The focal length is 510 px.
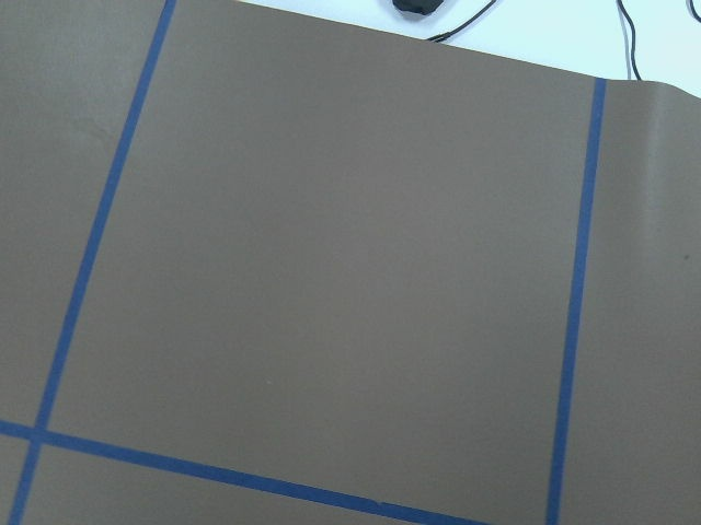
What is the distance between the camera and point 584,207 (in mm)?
436

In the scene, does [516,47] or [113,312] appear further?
[516,47]

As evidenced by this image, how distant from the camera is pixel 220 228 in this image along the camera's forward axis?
42.7 centimetres

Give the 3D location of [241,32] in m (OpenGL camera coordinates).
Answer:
(-0.099, 0.211, -0.460)

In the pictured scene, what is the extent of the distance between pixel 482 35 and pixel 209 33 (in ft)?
1.01

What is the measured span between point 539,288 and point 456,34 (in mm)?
324

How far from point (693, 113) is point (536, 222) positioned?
0.18 metres

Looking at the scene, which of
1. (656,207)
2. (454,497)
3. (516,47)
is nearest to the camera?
(454,497)

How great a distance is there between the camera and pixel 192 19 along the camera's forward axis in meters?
0.46

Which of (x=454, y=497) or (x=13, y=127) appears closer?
(x=454, y=497)

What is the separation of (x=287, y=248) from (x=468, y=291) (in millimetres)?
154

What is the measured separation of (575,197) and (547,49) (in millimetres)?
237

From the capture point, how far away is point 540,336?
0.42 metres

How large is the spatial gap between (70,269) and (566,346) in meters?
0.41

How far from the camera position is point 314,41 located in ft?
1.51

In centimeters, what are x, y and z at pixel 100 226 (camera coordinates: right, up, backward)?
(-20.9, 3.2, -42.5)

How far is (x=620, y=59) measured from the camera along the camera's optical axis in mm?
578

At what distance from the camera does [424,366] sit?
0.41 m

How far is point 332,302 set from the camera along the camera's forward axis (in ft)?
1.37

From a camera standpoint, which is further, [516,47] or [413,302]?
[516,47]

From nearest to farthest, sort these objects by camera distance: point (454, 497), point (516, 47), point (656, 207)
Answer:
point (454, 497), point (656, 207), point (516, 47)

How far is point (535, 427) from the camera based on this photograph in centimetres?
40.3

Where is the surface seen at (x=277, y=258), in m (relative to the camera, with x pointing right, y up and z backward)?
(-0.061, 0.005, -0.423)
